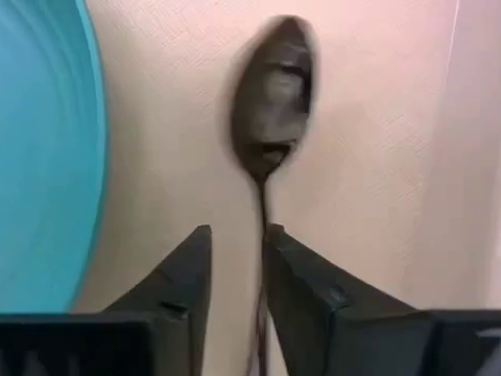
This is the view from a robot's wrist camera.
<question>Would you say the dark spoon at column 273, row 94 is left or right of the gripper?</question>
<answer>right</answer>
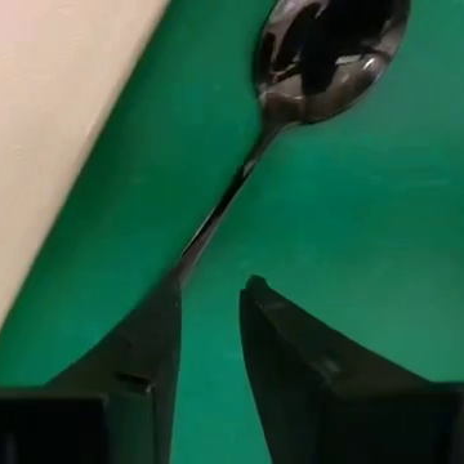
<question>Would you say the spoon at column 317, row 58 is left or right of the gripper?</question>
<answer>right</answer>
